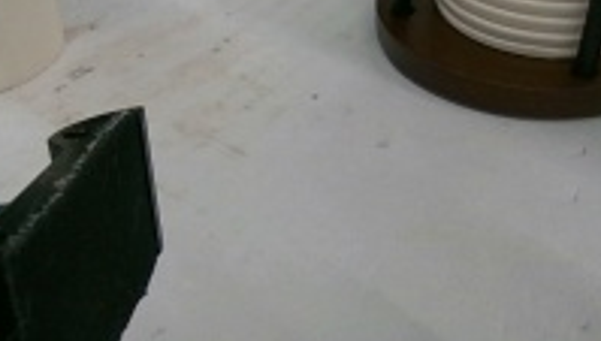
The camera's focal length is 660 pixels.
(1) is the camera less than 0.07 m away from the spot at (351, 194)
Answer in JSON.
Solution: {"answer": false}
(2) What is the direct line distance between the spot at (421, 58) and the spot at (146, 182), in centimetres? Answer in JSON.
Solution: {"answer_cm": 11.5}
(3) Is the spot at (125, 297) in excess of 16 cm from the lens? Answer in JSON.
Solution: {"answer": false}
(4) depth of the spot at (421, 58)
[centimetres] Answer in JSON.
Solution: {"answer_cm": 19.9}
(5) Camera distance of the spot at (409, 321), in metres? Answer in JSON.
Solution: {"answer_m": 0.141}
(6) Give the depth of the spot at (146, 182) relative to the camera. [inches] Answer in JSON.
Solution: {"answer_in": 4.3}
